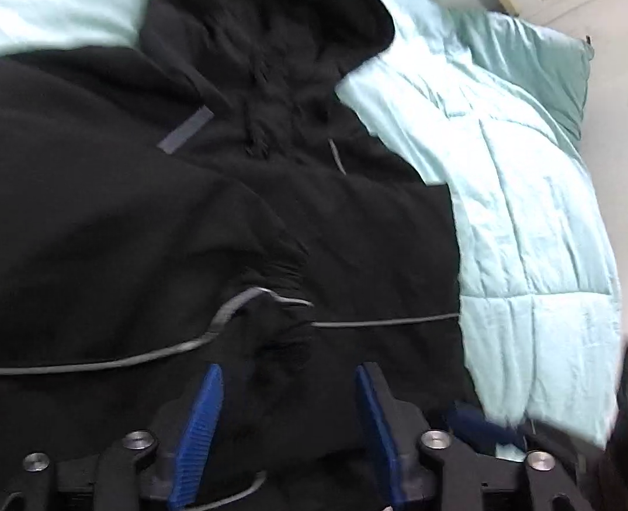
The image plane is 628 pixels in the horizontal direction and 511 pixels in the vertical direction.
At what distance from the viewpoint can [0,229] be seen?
12.8 centimetres

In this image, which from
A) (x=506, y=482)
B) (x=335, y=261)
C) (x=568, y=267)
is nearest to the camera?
(x=506, y=482)

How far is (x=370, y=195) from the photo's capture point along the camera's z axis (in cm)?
33.5

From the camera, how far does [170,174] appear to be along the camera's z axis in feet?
0.658

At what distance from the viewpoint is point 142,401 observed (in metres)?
0.160

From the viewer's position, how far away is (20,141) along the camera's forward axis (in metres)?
0.141

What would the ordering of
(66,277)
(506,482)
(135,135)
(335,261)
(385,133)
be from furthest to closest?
1. (385,133)
2. (335,261)
3. (135,135)
4. (66,277)
5. (506,482)

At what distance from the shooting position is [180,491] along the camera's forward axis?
2.47 inches

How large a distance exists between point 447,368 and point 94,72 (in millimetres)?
397

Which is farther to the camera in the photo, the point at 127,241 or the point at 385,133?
the point at 385,133

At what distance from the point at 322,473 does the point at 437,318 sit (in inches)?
7.81

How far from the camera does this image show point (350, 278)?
29.0 centimetres

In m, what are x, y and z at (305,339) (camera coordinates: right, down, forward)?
(-0.006, 0.058, 0.244)

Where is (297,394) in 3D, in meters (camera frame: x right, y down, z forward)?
(-0.011, 0.093, 0.229)

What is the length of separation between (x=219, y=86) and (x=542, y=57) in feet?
2.513

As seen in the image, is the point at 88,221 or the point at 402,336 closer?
the point at 88,221

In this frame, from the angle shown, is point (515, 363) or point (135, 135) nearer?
point (135, 135)

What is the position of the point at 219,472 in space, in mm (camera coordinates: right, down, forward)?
(-53, 125, 175)

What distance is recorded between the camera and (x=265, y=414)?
0.209m

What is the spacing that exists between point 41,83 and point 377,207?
0.296 m

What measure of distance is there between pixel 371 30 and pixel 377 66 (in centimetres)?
11.6

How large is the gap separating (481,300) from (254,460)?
16.01 inches

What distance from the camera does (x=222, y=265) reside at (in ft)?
0.707
